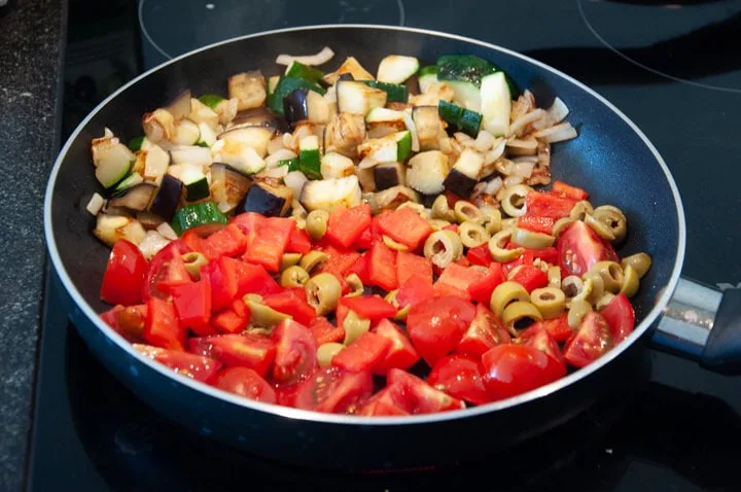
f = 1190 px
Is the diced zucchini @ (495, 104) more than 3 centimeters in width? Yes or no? No.
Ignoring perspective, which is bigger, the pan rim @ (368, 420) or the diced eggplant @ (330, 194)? The pan rim.
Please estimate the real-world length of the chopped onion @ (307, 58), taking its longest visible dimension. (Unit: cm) 3.2 centimeters.
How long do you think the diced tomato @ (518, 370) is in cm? 3.4 centimeters.
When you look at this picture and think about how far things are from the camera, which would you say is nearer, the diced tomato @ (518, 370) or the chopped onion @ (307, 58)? The diced tomato.
